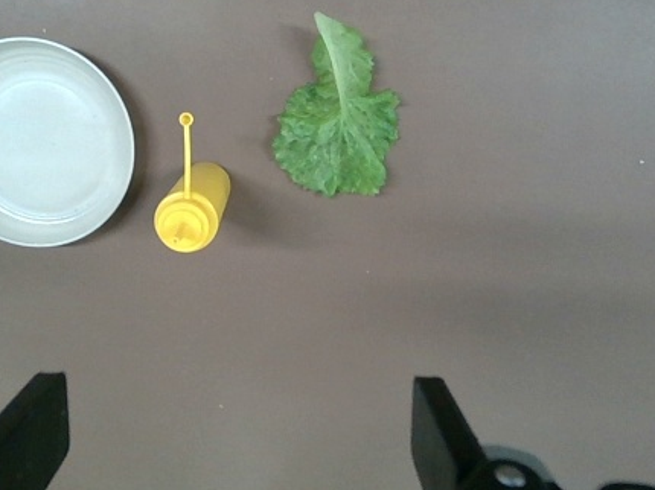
Would a right-to-left scan of this photo reach the yellow squeeze bottle at (191, 210) before the leaf?
Answer:
No
If this photo were flipped horizontally, which side of the leaf would the yellow squeeze bottle at (191, 210) appear on, left or right?
Answer:
Right
